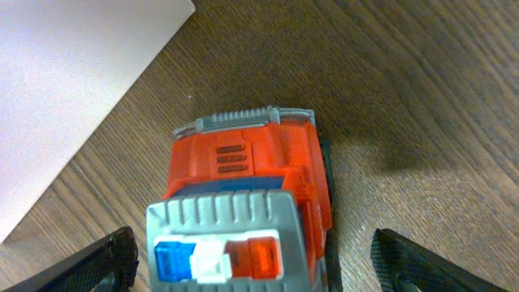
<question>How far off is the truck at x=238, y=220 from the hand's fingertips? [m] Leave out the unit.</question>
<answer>0.037</answer>
